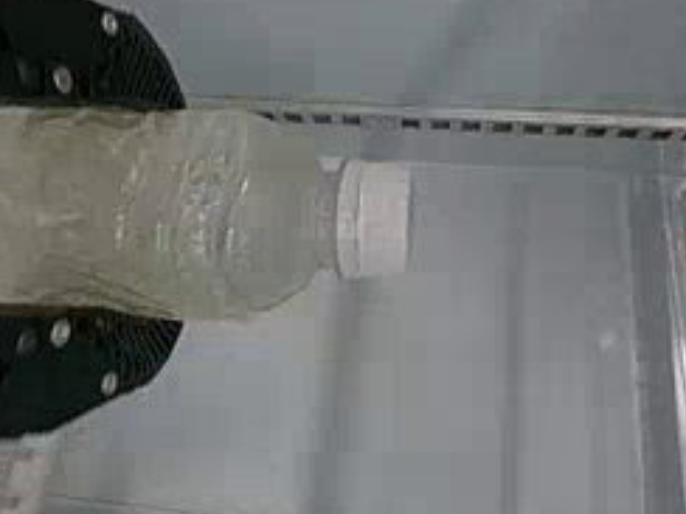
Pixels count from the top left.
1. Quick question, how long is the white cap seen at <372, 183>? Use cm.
About 2.9 cm
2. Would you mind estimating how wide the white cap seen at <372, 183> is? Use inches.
About 0.7 in
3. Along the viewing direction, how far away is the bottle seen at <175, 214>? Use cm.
About 14.2 cm
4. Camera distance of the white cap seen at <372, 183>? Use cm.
About 15.7 cm
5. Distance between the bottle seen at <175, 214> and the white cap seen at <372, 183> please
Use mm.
About 49 mm
